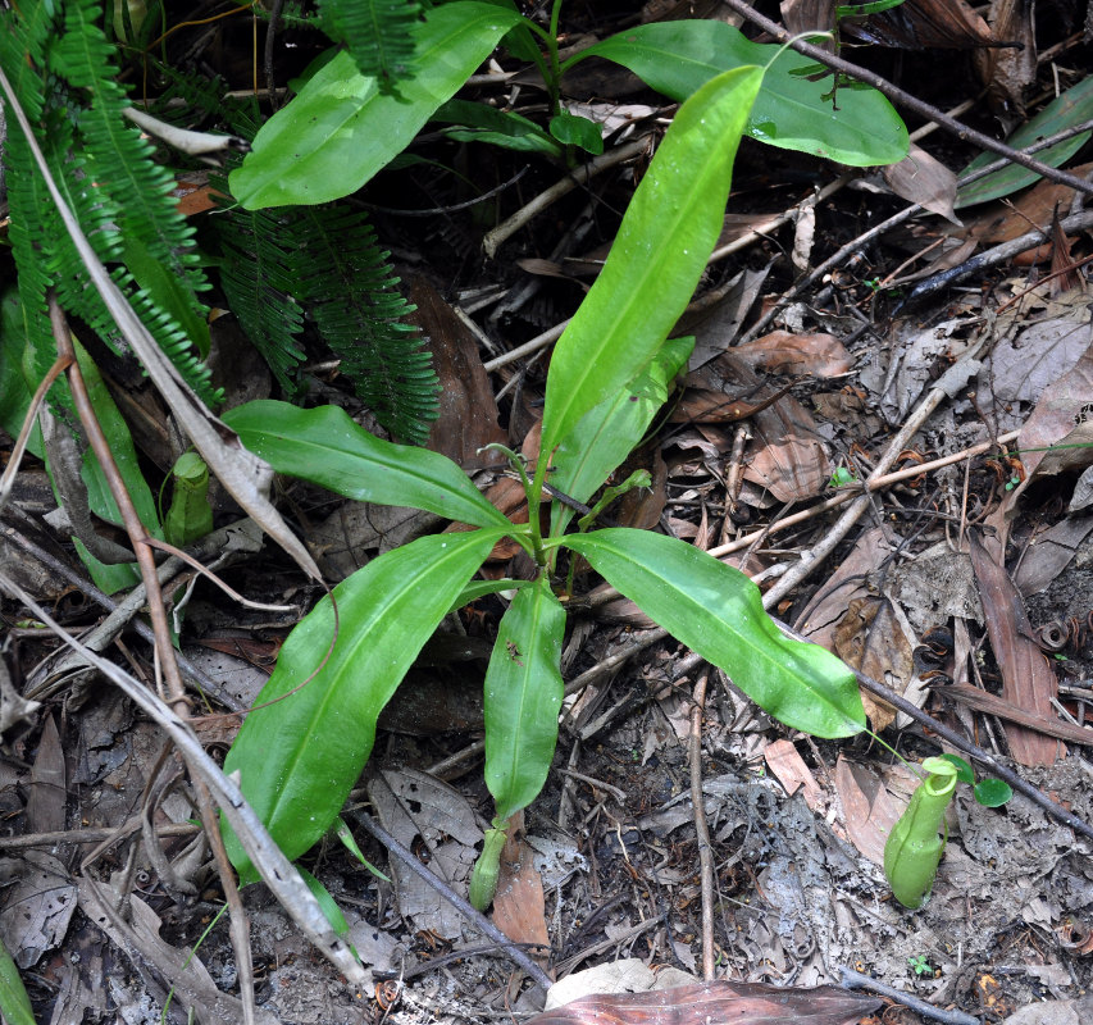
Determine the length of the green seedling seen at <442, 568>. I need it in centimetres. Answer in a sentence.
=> The physical length of the green seedling seen at <442, 568> comes to roughly 41.4 cm.
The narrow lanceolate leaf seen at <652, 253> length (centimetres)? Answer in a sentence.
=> In real life, the narrow lanceolate leaf seen at <652, 253> is about 17.7 cm long.
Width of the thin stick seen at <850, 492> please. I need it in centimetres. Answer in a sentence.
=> The width of the thin stick seen at <850, 492> is 0.4 cm.
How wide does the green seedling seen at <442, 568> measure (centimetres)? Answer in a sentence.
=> Edge to edge, the green seedling seen at <442, 568> spans 29.0 cm.
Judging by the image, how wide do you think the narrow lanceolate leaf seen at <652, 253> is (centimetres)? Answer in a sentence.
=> Width-wise, the narrow lanceolate leaf seen at <652, 253> comes in at 3.7 cm.
